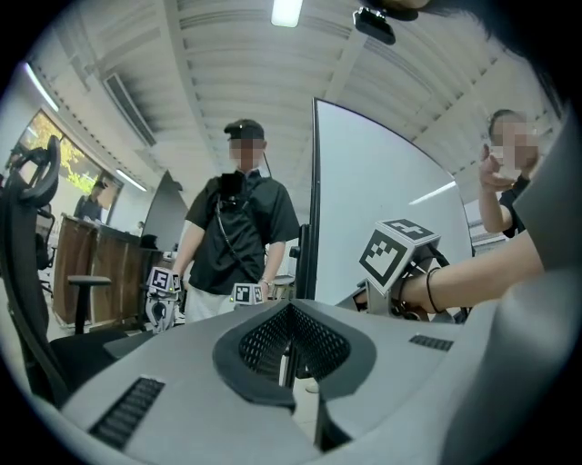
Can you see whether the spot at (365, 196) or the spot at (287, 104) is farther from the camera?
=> spot at (287, 104)
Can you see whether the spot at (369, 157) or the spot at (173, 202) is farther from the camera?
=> spot at (173, 202)
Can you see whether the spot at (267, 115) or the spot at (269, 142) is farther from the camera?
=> spot at (269, 142)
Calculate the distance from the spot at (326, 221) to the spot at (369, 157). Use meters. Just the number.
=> 0.3
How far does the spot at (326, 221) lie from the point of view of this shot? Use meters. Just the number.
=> 0.3
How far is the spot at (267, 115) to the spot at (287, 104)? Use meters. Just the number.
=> 0.4
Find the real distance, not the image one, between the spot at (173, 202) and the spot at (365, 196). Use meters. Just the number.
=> 1.8
